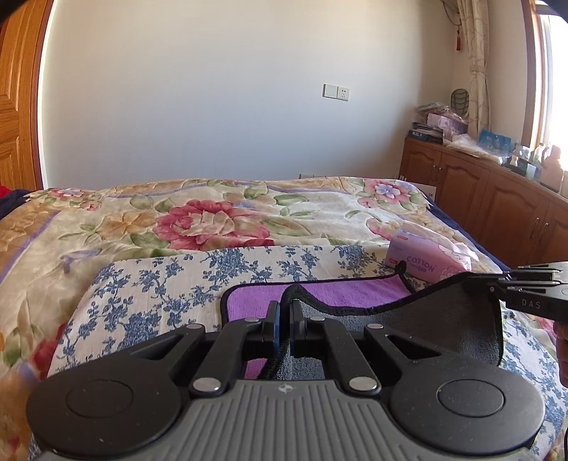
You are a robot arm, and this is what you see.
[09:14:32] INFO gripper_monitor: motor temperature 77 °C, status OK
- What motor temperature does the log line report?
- 77 °C
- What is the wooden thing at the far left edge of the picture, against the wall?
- A wooden door.
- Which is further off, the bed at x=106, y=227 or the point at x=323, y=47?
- the point at x=323, y=47
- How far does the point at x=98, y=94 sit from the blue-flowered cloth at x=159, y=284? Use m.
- Estimated: 1.476 m.
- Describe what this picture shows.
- Black robot grippers are handling a purple and grey cloth with black edging on a flowered bed, in a room with a pale wall and wooden cabinets by a window.
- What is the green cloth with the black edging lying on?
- The cloth is purple, not green; it's on a blue-flowered cloth.
